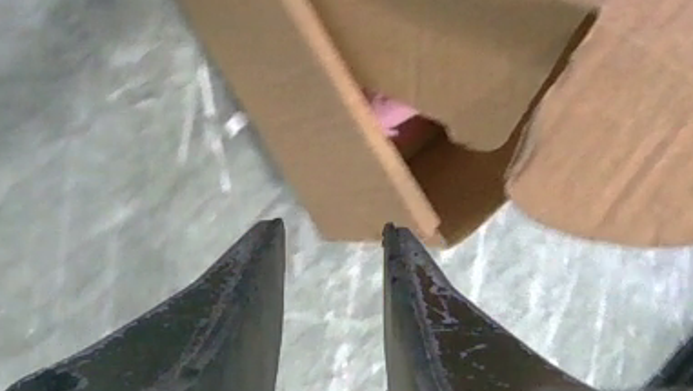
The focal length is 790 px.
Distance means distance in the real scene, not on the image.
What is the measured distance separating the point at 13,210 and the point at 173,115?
5.2 cm

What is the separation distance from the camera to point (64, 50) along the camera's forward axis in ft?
0.674

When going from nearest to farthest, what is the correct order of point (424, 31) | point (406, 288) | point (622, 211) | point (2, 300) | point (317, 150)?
point (406, 288)
point (622, 211)
point (424, 31)
point (2, 300)
point (317, 150)

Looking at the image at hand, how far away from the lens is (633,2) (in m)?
0.145

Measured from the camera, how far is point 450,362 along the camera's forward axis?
83mm

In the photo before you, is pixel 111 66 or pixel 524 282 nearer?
pixel 111 66

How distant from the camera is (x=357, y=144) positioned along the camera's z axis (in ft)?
0.688

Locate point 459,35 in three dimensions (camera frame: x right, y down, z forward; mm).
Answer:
(25, -35, 169)

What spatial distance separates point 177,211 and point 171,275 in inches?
0.77

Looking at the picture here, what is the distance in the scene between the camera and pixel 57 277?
0.215 m

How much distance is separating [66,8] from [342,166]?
0.279ft

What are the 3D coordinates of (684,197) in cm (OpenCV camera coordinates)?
(5.7, 0.0, 13.1)

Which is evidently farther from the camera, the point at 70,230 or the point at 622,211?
the point at 70,230

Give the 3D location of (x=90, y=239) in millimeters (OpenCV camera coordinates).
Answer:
(-71, 12, 220)

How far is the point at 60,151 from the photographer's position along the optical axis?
210 mm

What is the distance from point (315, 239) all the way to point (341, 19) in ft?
0.350

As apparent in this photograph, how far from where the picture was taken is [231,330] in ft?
0.310

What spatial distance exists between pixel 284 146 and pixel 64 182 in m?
0.063

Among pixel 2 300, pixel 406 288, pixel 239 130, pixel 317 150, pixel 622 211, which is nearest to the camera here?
pixel 406 288

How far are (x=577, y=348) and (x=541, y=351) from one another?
0.125ft

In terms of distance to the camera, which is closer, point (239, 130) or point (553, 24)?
point (553, 24)

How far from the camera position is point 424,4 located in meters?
0.171

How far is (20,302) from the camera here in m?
0.210
